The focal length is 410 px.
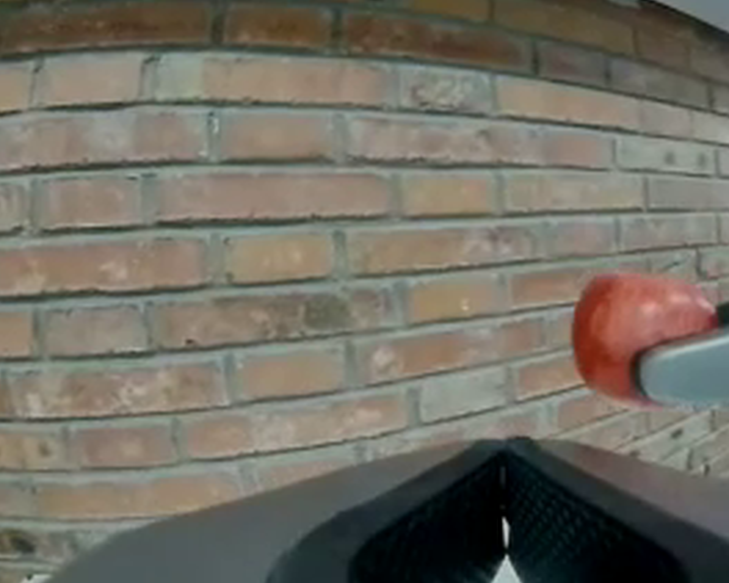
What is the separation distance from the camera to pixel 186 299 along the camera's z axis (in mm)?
415

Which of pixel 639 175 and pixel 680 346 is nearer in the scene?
pixel 680 346

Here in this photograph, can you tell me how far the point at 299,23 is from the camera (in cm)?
38.9

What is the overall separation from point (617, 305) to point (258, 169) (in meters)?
0.348

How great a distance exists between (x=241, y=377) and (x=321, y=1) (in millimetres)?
388

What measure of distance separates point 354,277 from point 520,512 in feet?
1.156

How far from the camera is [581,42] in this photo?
0.435m

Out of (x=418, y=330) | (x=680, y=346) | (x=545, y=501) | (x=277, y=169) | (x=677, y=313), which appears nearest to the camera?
(x=545, y=501)

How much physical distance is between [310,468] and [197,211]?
28.5cm

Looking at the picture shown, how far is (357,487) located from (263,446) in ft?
1.264

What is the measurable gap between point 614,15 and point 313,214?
494mm

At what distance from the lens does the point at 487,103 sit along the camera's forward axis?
43.0 centimetres

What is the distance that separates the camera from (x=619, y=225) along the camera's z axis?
0.479m

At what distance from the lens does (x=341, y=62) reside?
40.2 cm

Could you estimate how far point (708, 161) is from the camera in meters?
0.494

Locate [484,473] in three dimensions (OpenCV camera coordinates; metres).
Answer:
(0.028, 0.046, 0.098)

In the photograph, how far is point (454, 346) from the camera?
1.521 ft

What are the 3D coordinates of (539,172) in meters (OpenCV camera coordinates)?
(0.204, -0.143, 0.451)

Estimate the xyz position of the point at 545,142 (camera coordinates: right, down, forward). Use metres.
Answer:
(0.211, -0.182, 0.447)

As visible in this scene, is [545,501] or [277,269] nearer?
[545,501]

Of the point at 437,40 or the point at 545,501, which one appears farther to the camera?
the point at 437,40

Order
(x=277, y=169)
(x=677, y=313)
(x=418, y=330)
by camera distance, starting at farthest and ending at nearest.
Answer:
(x=418, y=330) > (x=277, y=169) > (x=677, y=313)

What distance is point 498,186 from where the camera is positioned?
0.447 m
